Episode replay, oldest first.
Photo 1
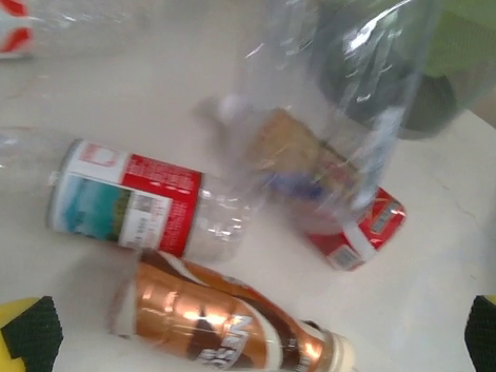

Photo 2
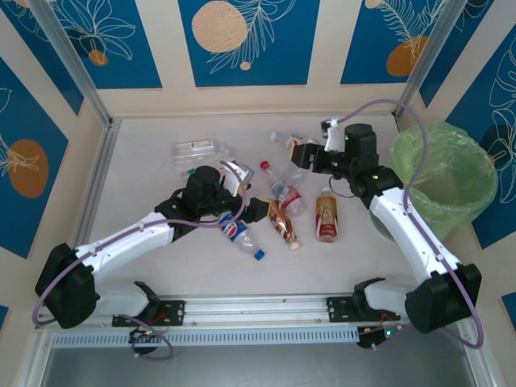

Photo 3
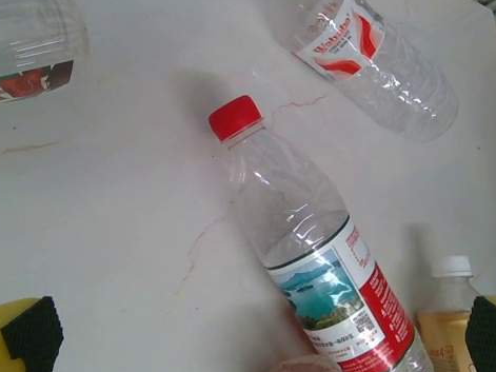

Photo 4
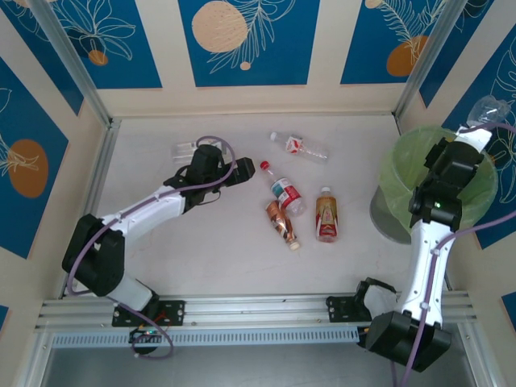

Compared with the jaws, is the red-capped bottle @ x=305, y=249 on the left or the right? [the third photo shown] right
